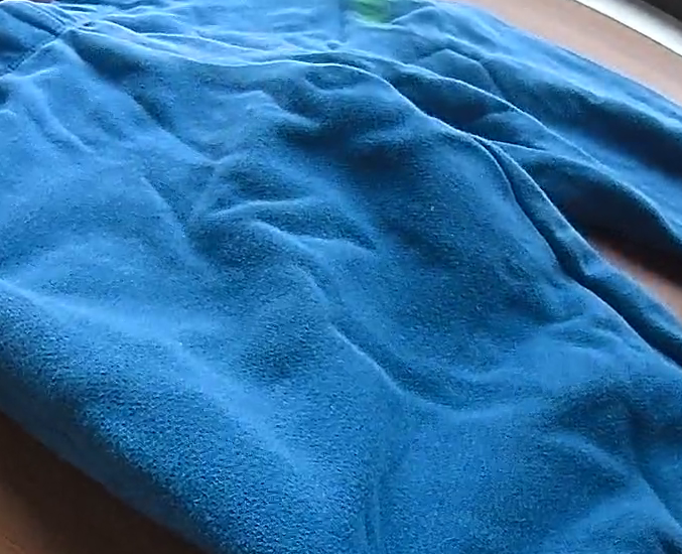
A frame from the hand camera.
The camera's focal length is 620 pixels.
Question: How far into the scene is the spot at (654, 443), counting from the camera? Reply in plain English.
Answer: The scene depth at the spot at (654, 443) is 14.9 cm.

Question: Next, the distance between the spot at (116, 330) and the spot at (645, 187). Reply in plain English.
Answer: As the crow flies, the spot at (116, 330) to the spot at (645, 187) is 21.5 cm.

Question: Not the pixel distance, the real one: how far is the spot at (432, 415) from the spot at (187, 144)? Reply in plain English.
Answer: The distance from the spot at (432, 415) to the spot at (187, 144) is 11.3 cm.

